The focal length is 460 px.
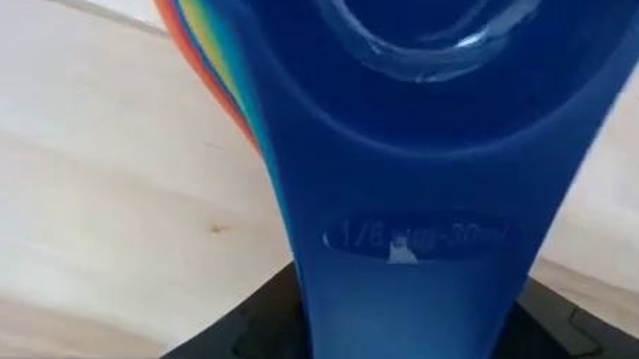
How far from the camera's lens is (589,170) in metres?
0.14

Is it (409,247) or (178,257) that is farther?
(178,257)

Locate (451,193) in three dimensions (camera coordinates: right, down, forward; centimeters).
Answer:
(1.8, 0.2, 6.3)

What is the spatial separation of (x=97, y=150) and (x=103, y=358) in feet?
0.23

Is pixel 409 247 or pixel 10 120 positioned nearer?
pixel 409 247

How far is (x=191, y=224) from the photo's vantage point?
0.468 feet

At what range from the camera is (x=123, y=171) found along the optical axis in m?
0.14

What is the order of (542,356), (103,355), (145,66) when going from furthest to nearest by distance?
1. (103,355)
2. (145,66)
3. (542,356)

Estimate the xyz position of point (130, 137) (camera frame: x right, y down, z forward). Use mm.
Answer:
(-55, -12, 136)

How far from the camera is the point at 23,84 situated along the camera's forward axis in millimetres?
134

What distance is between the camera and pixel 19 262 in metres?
0.15

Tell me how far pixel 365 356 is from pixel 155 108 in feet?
0.30

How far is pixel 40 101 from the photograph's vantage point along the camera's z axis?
0.441 feet

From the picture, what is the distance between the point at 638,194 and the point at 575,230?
0.02 metres

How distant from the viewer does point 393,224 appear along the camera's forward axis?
0.07 meters

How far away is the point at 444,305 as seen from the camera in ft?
0.24

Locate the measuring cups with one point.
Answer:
(439, 120)

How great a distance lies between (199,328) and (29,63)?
9.3 cm
